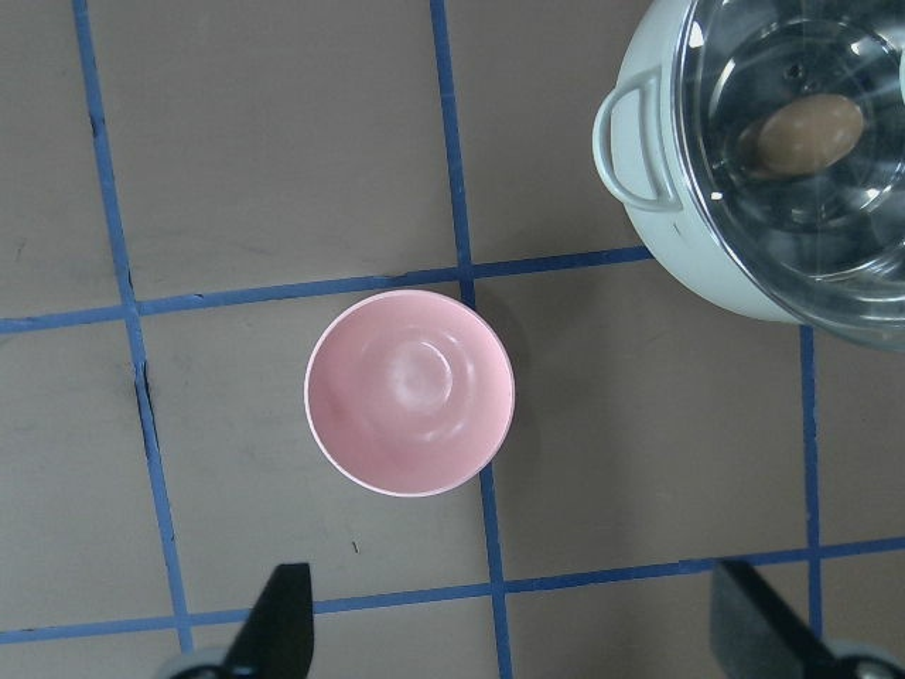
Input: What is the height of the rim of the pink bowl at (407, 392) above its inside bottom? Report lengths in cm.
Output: 4.6
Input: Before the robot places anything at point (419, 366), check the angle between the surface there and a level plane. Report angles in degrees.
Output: 2
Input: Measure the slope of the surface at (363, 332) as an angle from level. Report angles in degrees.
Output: 56
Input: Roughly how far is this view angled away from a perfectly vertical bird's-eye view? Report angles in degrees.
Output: 7
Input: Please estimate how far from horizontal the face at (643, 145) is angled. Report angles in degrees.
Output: 76
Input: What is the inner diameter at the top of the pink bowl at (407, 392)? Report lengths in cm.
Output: 12.4
